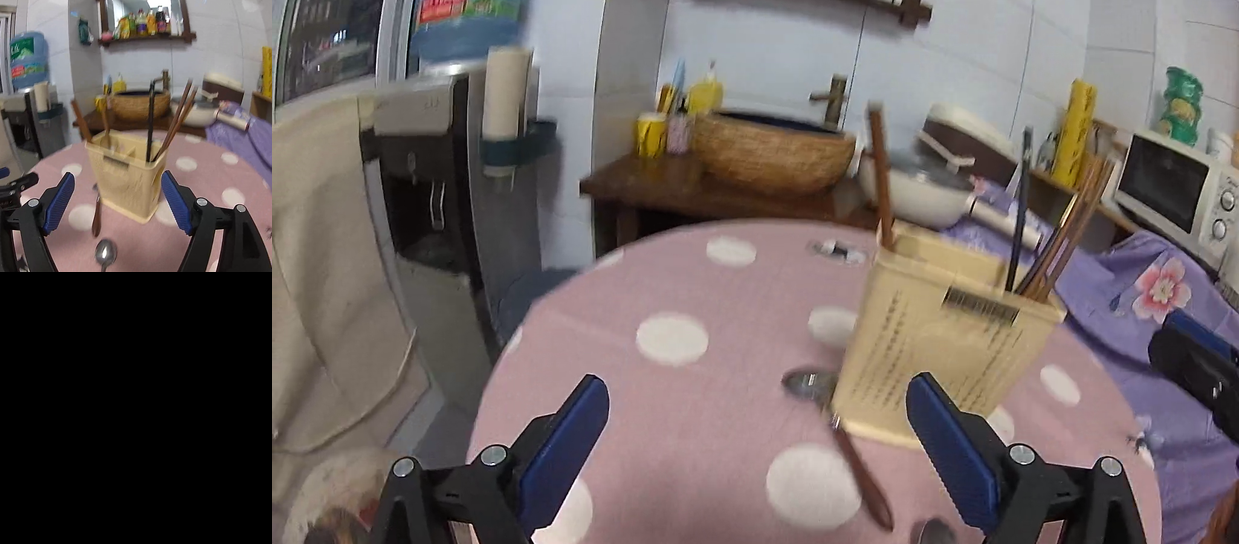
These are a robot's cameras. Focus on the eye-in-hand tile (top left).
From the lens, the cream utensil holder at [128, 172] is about 22.7 cm away.
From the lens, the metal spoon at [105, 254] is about 18.6 cm away.
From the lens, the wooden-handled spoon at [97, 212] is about 28.0 cm away.
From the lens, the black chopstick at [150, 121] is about 24.9 cm away.
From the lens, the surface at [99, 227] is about 25.6 cm away.
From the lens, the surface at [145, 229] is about 25.5 cm away.
